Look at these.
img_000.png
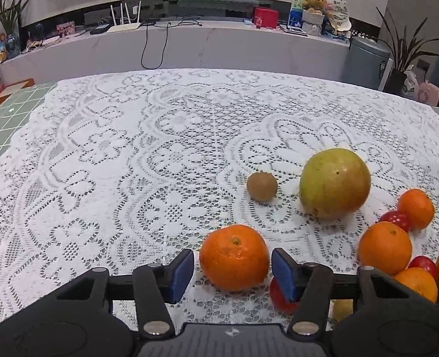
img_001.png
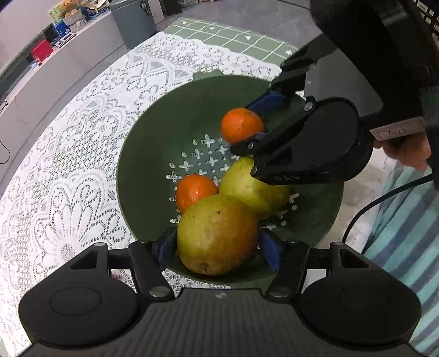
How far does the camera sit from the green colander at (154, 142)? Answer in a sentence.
The green colander at (154, 142) lies at roughly 20.9cm from the camera.
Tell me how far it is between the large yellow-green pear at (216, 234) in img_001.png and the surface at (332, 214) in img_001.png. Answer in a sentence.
The vector from the large yellow-green pear at (216, 234) in img_001.png to the surface at (332, 214) in img_001.png has a length of 9.1cm.
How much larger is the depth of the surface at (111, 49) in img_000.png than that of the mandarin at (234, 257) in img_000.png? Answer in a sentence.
The distance from the camera to the surface at (111, 49) in img_000.png exceeds that to the mandarin at (234, 257) in img_000.png by 113.7cm.
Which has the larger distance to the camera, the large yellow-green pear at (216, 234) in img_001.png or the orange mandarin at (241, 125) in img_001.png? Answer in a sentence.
Between the large yellow-green pear at (216, 234) in img_001.png and the orange mandarin at (241, 125) in img_001.png, the object deeper in the scene is the orange mandarin.
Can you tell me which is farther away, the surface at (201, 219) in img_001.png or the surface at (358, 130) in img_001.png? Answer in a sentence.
Comparing how far the surface at (201, 219) in img_001.png and the surface at (358, 130) in img_001.png are from the camera, the farther is the surface at (201, 219) in img_001.png.
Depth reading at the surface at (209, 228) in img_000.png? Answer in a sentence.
The surface at (209, 228) in img_000.png has a depth from the camera of 20.8cm.
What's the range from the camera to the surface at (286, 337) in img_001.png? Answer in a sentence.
The range from the camera to the surface at (286, 337) in img_001.png is 3.9cm.
